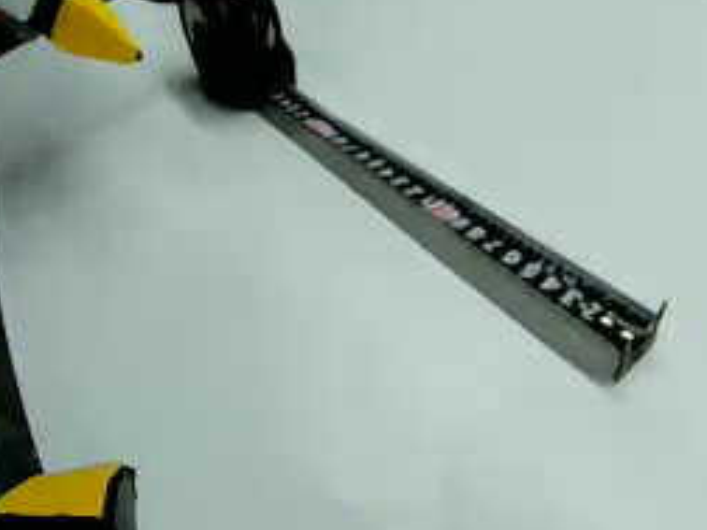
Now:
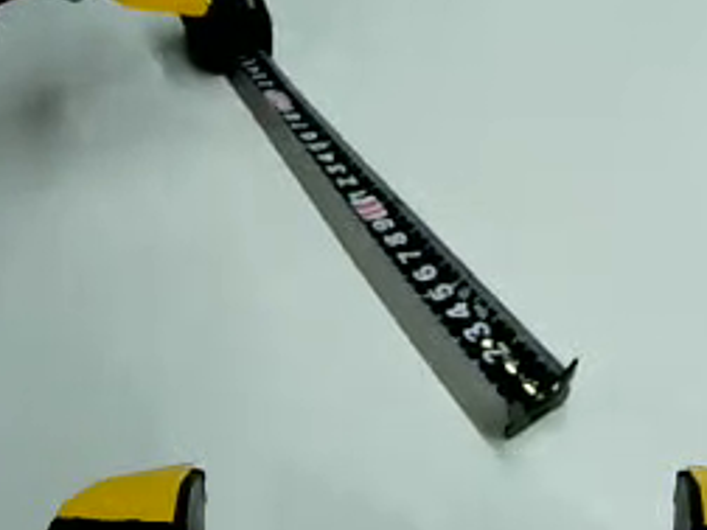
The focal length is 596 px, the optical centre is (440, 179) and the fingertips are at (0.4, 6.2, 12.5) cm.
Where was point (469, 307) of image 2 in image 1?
[559, 279]
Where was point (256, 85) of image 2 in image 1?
[292, 116]
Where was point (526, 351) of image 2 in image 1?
[617, 306]
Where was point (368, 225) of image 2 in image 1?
[449, 226]
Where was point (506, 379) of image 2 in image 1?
[607, 331]
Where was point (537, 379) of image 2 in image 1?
[632, 326]
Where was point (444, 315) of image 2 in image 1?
[541, 290]
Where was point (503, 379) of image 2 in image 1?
[605, 331]
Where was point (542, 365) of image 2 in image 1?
[635, 315]
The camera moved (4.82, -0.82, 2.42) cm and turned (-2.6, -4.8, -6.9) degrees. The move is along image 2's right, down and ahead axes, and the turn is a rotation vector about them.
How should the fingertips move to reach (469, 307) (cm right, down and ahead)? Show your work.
In image 1: (559, 279)
Lens distortion: small
With the camera's turn undone = (559, 279) rotated by (2.6, 4.8, 6.9) degrees = (599, 270)
Disparity in x = 599 - 469 = 130 px
Pixels from centre = 599 - 440 = 159 px
Depth = (focal length * move right - pixels from centre * move ahead) / disparity = (596 * 4.82 - 159 * 2.42) / 130 = (2872.72 - 384.78) / 130 = 2487.94 / 130 = 19.1 cm
Right of the camera = (x - centre x) * depth / focal length = (469 - 440) * 19.1 / 596 = 0.9 cm
Down from the camera = (y - centre y) * depth / focal length = (307 - 179) * 19.1 / 596 = 4.1 cm
Offset = (right, down, depth) - fingertips = (0.9, 4.1, 19.1) - (0.4, 6.2, 12.5) = (0.5, -2.1, 6.6) cm
Between the fingers? no
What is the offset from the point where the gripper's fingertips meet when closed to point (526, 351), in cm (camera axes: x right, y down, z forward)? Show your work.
In image 1: (617, 306)
Lens distortion: small
With the camera's turn undone = (617, 306) rotated by (2.6, 4.8, 6.9) degrees = (655, 305)
Disparity in x = 655 - 526 = 129 px
Pixels from centre = 655 - 440 = 215 px
Depth = (focal length * move right - pixels from centre * move ahead) / disparity = (596 * 4.82 - 215 * 2.42) / 129 = (2872.72 - 520.3) / 129 = 2352.42 / 129 = 18.2 cm
Right of the camera ~ 2.7 cm
Down from the camera ~ 5.5 cm
Offset = (right, down, depth) - fingertips = (2.7, 5.5, 18.2) - (0.4, 6.2, 12.5) = (2.3, -0.7, 5.7) cm
Between the fingers? no
